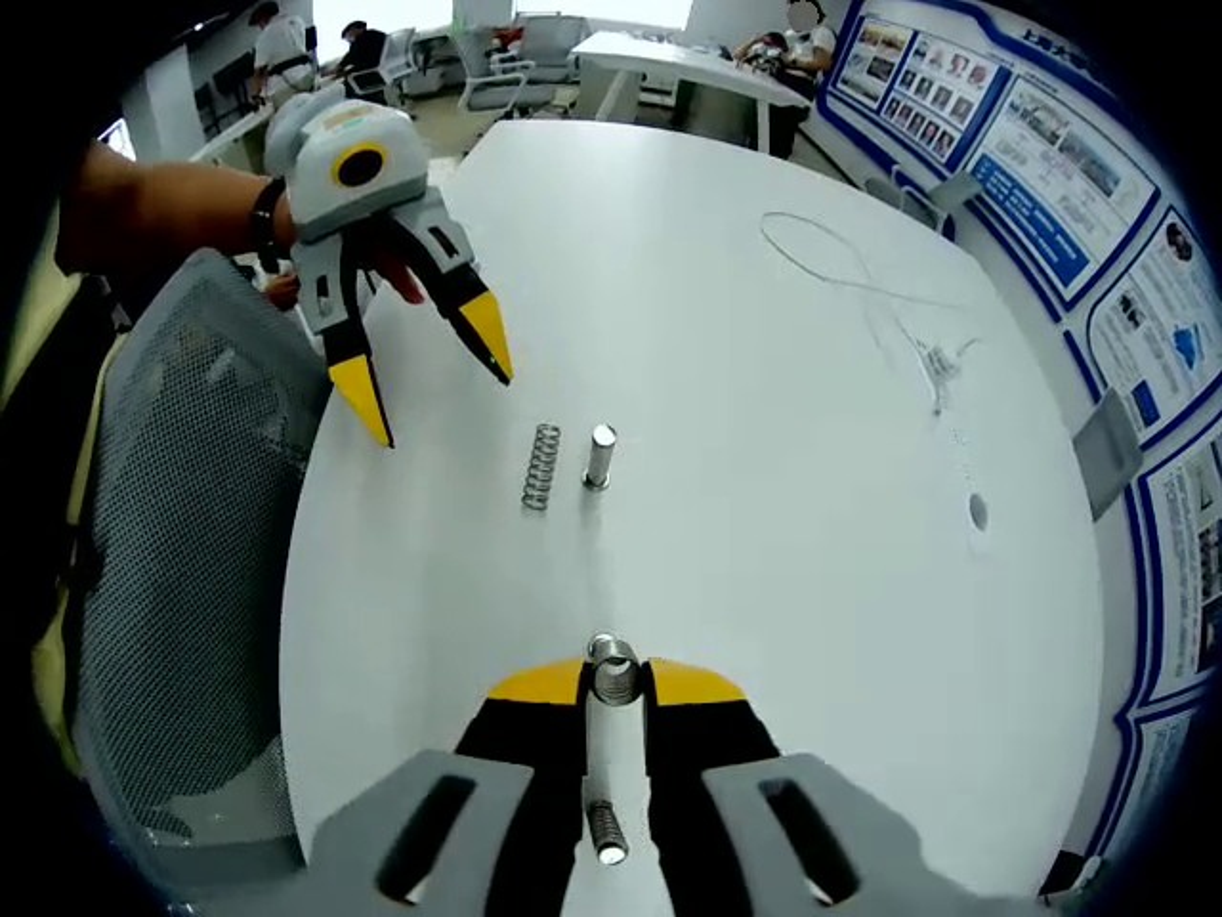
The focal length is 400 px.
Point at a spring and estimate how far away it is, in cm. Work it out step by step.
Location: (537, 491)
Edges: (532, 509), (551, 425)
Apparent size = sqrt((551 - 532)**2 + (509 - 425)**2) = 86 px
Physical size ~ 5.4 cm
Distance = focal length * physical size / apparent size = 400 * 5.4 / 86 = 25.1 cm
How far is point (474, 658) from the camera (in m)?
0.20
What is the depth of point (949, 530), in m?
0.28
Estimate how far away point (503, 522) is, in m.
0.23
